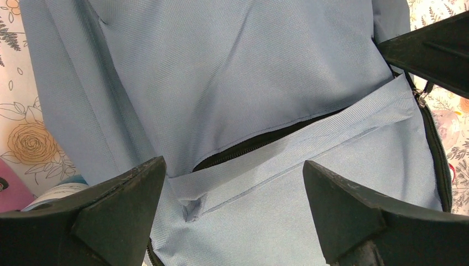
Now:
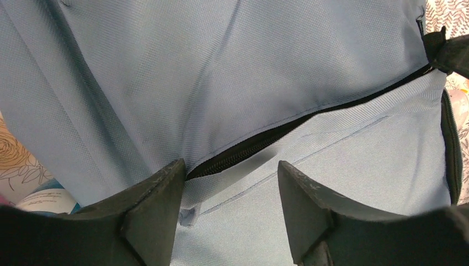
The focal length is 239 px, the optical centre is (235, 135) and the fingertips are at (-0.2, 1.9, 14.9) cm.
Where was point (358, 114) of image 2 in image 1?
[344, 119]
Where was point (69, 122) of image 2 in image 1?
[94, 119]
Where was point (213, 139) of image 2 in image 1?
[218, 138]
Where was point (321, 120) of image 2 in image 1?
[313, 125]
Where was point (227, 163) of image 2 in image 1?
[231, 159]
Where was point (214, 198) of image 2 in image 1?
[218, 195]
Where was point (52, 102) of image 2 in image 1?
[83, 102]
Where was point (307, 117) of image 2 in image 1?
[301, 124]
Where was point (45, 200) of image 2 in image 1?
[67, 191]
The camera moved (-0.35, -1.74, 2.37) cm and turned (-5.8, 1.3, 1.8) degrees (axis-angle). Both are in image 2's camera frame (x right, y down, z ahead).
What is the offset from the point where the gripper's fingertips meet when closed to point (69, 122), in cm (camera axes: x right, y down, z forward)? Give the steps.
Same point in image 1: (94, 119)
Lens distortion: small
With the camera's turn undone = (94, 119) rotated by (5.8, -1.3, -1.8) degrees = (84, 99)
Disparity in y = 99 - 122 = -23 px
Pixels from centre = 99 - 135 = -36 px
Depth = (focal length * move down - pixels from centre * move ahead) / disparity = (239 * (-1.74) - (-36) * 2.37) / (-23) = (-415.86 - (-85.32)) / (-23) = -330.54 / (-23) = 14.4 cm
Right of the camera: about -10.2 cm
Down from the camera: about -0.8 cm
From the fingertips = (right, down, depth) - fingertips = (-10.2, -0.8, 14.4) - (-0.2, 1.9, 14.9) = (-10.0, -2.7, -0.5) cm
Between the fingers? no
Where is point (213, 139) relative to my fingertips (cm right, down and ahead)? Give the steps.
Same point in image 1: (218, 138)
Lens distortion: small
With the camera's turn undone = (218, 138) rotated by (5.8, -1.3, -1.8) degrees = (212, 114)
Disparity in y = 114 - 139 = -25 px
Pixels from centre = 114 - 135 = -21 px
Depth = (focal length * move down - pixels from centre * move ahead) / disparity = (239 * (-1.74) - (-21) * 2.37) / (-25) = (-415.86 - (-49.77)) / (-25) = -366.09 / (-25) = 14.6 cm
Right of the camera = (x - centre x) * depth / focal length = (213 - 235) * 14.6 / 239 = -1.3 cm
Down from the camera = (y - centre y) * depth / focal length = (139 - 135) * 14.6 / 239 = 0.2 cm
From the fingertips = (right, down, depth) - fingertips = (-1.3, 0.2, 14.6) - (-0.2, 1.9, 14.9) = (-1.1, -1.7, -0.3) cm
Between the fingers? maybe
